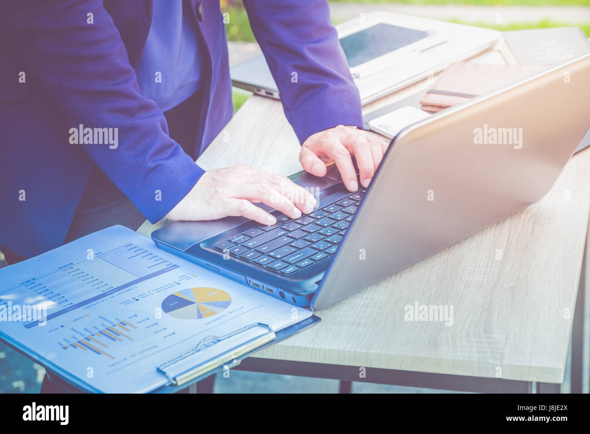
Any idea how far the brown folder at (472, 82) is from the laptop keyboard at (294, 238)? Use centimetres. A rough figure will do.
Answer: Close to 51 cm.
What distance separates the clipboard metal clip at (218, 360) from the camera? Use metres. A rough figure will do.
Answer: It's about 0.88 m away.
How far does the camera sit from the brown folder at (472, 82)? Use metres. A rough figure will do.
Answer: Approximately 1.42 m.
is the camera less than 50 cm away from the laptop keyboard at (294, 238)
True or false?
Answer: false
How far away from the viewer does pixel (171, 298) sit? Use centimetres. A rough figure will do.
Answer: Maybe 97 cm.
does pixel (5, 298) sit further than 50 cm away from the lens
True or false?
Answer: true
